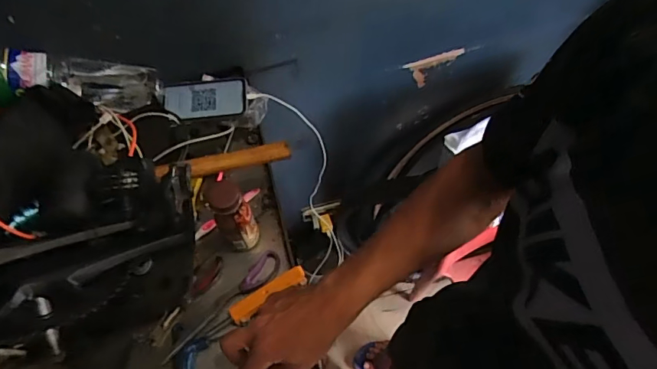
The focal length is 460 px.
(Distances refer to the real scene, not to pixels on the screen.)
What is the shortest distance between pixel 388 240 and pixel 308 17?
0.471 metres

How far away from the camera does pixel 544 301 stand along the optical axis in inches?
10.98

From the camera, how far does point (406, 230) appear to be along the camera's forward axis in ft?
1.610

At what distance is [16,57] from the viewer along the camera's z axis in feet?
2.134

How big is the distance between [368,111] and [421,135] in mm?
199

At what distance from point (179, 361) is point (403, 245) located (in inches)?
13.05

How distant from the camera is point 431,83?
3.311 feet

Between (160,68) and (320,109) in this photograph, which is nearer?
(160,68)

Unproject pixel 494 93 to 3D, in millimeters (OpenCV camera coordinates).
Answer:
(389, -215, 1085)

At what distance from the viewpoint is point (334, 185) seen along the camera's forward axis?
1.241 m

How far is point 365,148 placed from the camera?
3.774ft

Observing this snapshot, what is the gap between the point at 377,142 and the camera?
44.98 inches

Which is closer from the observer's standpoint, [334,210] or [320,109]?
[320,109]

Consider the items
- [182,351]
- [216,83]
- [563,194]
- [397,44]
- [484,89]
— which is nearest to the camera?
[563,194]

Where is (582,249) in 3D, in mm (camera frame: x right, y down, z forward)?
(139, 35, 253)

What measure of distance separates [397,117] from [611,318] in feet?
2.876

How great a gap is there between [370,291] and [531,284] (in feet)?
0.726

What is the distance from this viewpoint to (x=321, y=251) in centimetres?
137.2

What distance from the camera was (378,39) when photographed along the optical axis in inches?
34.63

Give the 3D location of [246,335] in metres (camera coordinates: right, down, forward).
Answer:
(-0.090, 0.165, 0.505)

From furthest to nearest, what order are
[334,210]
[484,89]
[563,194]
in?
[334,210], [484,89], [563,194]

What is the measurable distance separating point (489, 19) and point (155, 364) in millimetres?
851

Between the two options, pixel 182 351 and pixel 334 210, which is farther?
pixel 334 210
